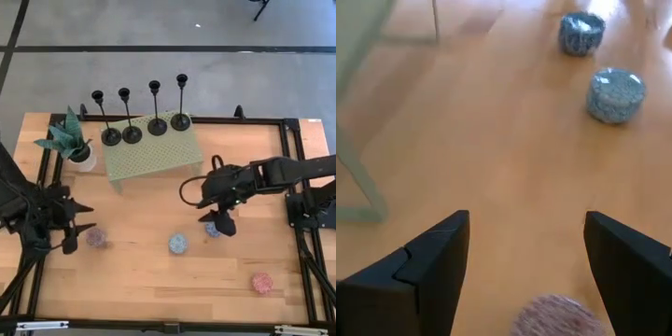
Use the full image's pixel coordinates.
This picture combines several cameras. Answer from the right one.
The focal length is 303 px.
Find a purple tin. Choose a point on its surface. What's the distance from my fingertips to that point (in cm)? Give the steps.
Where the fingertips would meet: pixel (526, 224), depth ≈ 11.0 cm
Purple tin: pixel (556, 315), depth ≈ 21.2 cm
Ahead = object depth - fingertip depth = 21.2 - 11.0 = 10.2 cm
Right of the fingertips ≈ 3.1 cm
Down from the fingertips ≈ 8.3 cm
Distance = sqrt(ahead^2 + right^2 + down^2) = sqrt(10.2^2 + 3.1^2 + 8.3^2) = 13.5 cm
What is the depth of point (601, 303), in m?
0.238
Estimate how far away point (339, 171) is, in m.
0.312
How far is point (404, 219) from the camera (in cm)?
28.0
